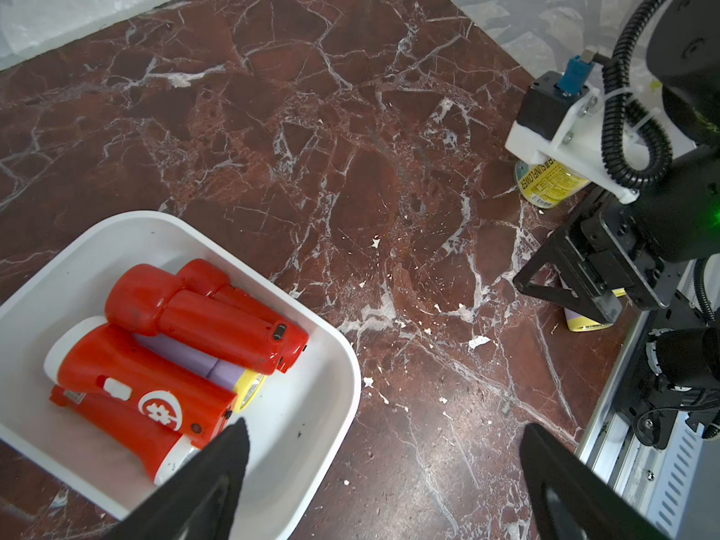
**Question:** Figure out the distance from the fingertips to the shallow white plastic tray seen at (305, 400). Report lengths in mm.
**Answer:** Estimated at 220mm.

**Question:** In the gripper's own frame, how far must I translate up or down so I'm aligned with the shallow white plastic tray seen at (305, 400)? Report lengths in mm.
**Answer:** It's 150mm down.

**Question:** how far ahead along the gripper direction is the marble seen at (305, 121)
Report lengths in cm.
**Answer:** Roughly 35.7cm ahead of the tips.

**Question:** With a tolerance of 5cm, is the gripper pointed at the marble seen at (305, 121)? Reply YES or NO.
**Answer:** NO

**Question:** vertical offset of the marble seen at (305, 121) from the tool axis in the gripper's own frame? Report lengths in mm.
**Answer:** Go 64mm up.

